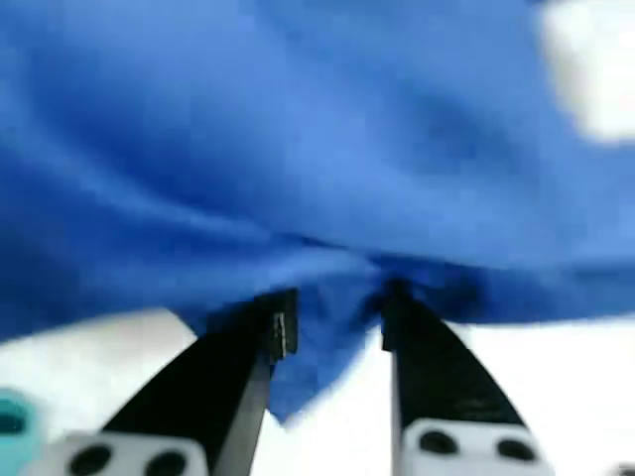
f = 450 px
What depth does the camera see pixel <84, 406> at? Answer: around 0.140 m
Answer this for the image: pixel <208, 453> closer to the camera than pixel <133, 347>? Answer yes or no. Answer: yes
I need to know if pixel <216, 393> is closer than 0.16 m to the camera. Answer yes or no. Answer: yes
